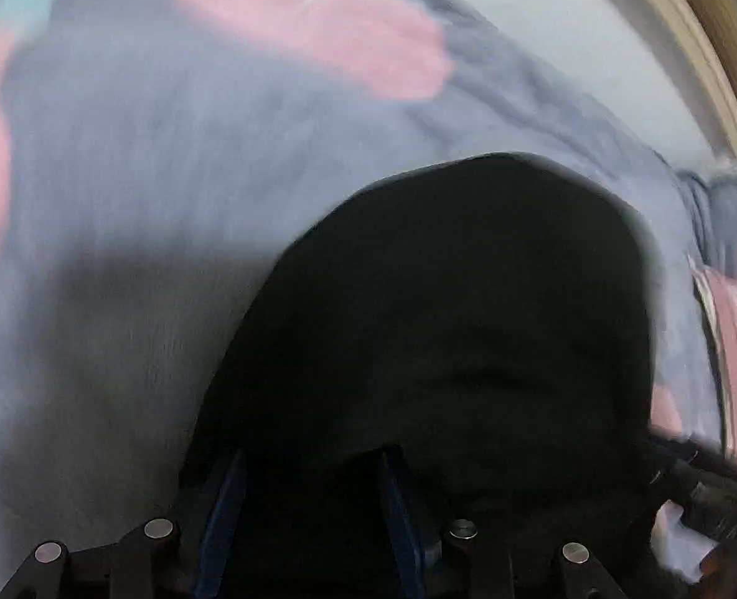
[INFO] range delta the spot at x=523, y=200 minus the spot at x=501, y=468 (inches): 1.1
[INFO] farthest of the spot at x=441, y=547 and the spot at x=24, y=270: spot at x=24, y=270
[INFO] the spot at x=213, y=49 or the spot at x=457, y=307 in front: spot at x=457, y=307
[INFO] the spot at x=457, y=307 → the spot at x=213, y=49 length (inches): 7.1
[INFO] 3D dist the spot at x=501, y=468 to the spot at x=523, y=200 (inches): 4.2
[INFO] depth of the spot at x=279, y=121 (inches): 6.5
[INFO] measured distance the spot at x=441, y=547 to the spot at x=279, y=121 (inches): 7.0
